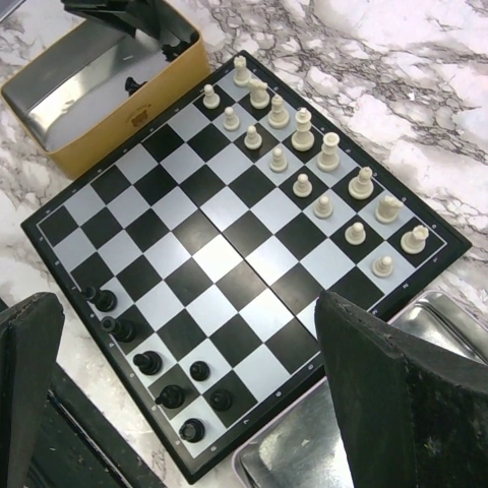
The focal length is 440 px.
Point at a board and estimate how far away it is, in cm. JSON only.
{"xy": [182, 229], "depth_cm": 39.1}
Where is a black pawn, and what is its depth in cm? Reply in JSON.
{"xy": [146, 360], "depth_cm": 34.1}
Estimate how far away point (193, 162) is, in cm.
41.1
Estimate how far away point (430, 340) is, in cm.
33.3
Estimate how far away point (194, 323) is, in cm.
36.1
